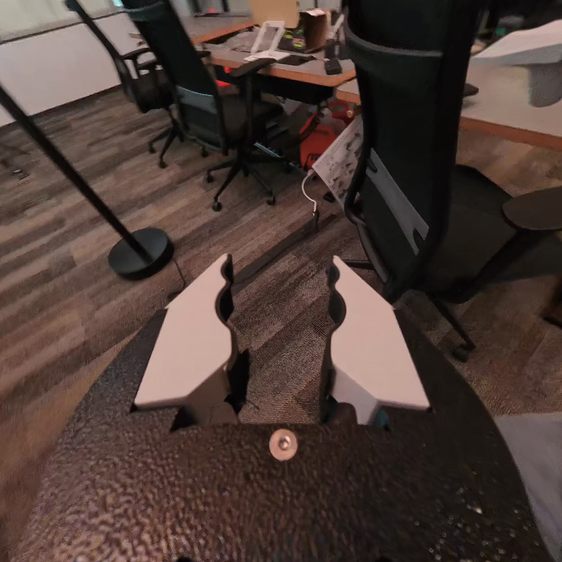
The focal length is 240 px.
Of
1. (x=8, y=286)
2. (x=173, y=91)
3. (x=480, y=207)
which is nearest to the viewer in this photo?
(x=480, y=207)

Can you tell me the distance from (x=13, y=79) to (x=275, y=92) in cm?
439.6

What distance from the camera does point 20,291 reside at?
1.467 meters

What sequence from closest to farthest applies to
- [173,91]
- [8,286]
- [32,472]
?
[32,472] < [173,91] < [8,286]

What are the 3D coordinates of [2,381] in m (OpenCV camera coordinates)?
(-1.327, 0.481, 1.125)

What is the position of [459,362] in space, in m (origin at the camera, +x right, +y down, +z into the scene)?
(0.700, 0.320, 0.924)

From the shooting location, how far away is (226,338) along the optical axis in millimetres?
79

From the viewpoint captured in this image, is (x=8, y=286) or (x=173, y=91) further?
(x=8, y=286)

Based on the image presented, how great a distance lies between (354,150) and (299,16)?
2.285 ft

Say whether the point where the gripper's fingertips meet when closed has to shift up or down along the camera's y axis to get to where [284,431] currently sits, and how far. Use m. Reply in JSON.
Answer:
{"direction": "down", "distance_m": 0.048}

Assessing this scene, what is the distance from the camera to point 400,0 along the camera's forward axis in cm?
32.2

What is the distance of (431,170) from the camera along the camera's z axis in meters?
0.398

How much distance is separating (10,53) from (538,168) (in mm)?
5840

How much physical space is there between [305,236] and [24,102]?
4.816 metres

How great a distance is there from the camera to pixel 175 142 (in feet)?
7.947

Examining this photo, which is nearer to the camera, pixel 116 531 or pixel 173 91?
pixel 116 531

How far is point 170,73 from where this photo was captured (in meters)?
1.293

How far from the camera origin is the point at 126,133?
2.749 m

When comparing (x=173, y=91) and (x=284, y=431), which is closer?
(x=284, y=431)

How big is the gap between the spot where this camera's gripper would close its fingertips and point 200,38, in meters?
2.157

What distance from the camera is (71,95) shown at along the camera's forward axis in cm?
360.2

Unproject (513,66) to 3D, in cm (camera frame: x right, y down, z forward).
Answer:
(84.5, -77.9, 85.7)

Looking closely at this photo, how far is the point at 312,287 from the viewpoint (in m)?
1.209

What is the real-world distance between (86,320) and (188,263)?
1.986 ft

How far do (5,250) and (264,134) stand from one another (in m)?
2.199

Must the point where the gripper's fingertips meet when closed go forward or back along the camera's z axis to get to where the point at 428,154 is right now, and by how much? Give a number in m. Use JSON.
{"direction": "forward", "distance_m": 0.238}

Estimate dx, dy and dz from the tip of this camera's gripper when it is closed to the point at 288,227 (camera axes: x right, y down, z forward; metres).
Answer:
(0.045, -0.319, 1.331)
